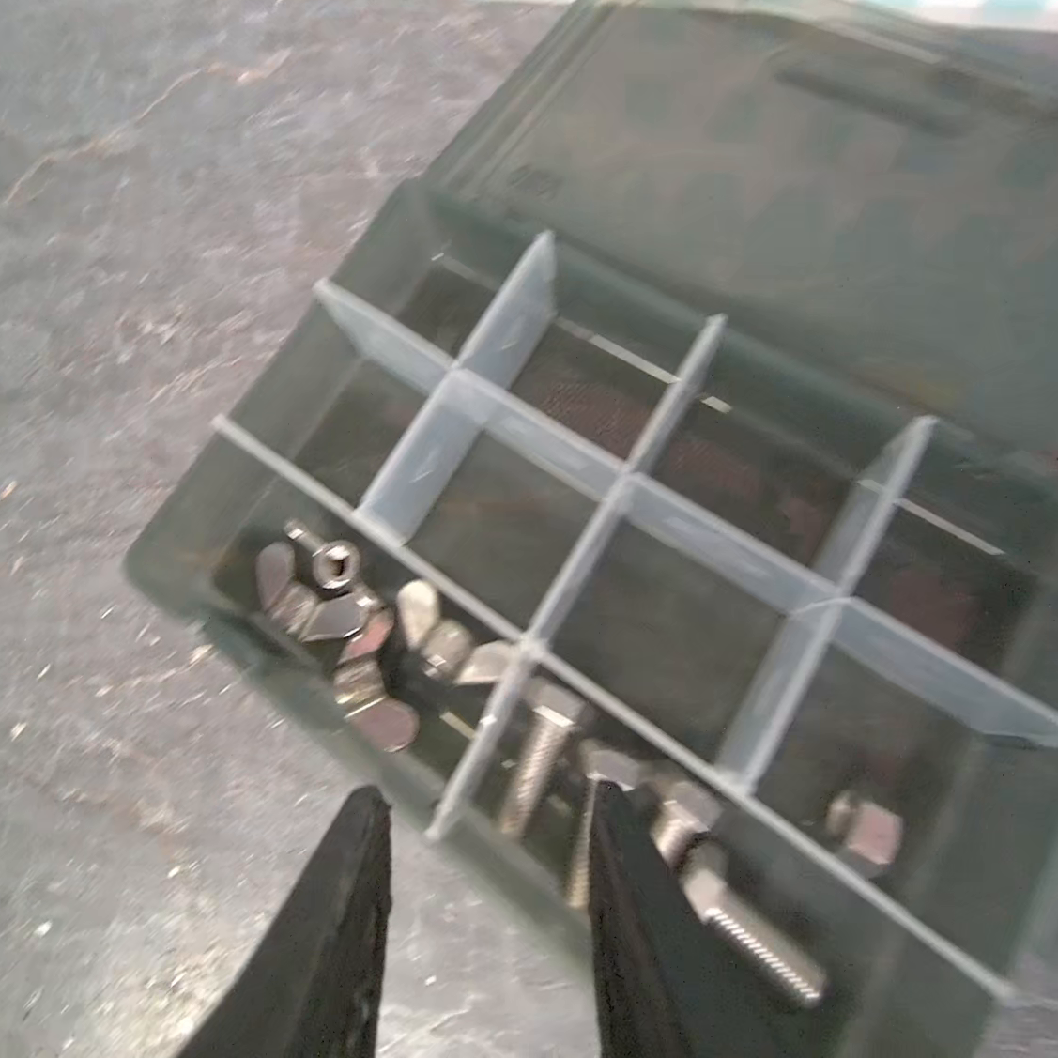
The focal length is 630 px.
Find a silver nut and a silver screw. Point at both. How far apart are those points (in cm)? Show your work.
Silver nut: pixel (864, 829), depth ≈ 20.0 cm
Silver screw: pixel (726, 914), depth ≈ 20.2 cm
Offset across the image ≈ 5.1 cm
Depth offset = 20.2 - 20.0 = 0.2 cm
Total distance = √(offset across the image² + depth offset²) = √(5.1² + 0.2²) = 5.1 cm
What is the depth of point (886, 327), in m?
0.270
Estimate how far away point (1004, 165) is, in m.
0.284
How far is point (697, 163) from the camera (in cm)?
31.1
